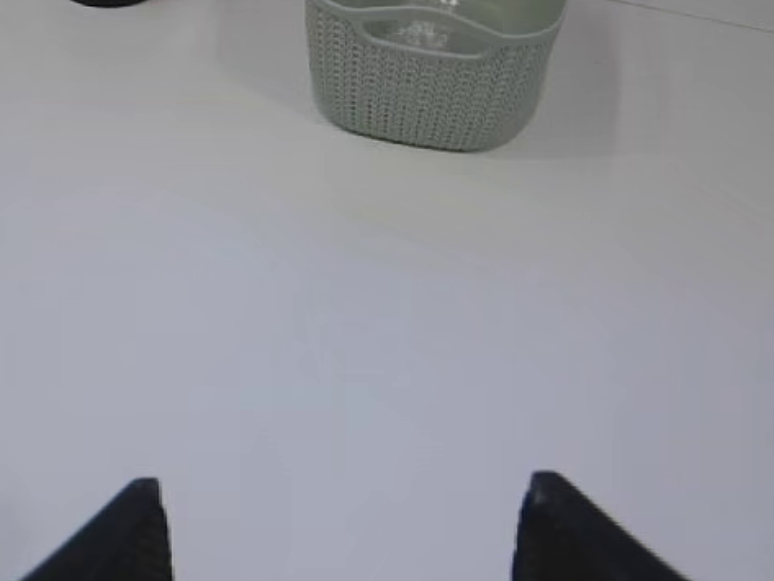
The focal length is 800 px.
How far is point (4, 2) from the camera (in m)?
0.567
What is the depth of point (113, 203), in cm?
45.4
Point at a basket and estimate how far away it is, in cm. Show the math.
Location: (436, 72)
Edges: (310, 59), (549, 59)
Size in pixels = 549 - 310 = 239 px
True size ≈ 13.9 cm
Depth = focal length · true size / size in pixels = 800 · 13.9 / 239 = 46.5 cm
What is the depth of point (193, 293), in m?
0.419
